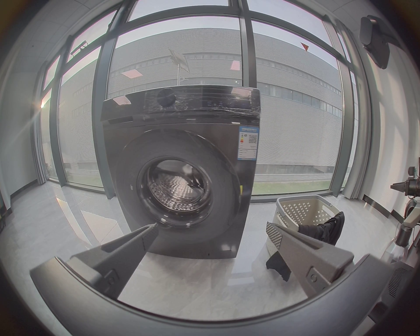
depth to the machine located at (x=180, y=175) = 41 centimeters.
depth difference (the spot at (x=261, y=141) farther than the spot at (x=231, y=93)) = 70 centimeters.
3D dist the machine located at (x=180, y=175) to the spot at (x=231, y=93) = 32 centimeters.
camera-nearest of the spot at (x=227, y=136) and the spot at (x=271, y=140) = The spot at (x=227, y=136).
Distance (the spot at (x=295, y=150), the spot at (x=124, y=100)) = 140 centimeters.
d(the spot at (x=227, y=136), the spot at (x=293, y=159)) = 110 centimeters.
